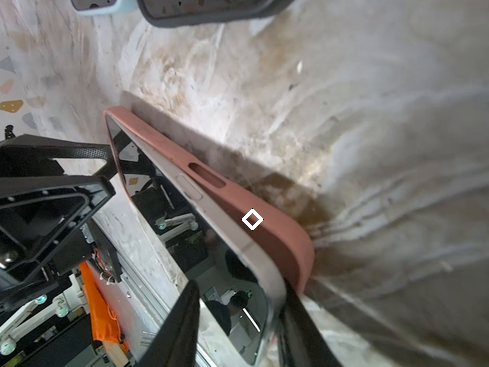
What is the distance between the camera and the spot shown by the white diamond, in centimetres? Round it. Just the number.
8
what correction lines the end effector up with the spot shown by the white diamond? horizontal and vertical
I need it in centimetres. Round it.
right: 1, then up: 3
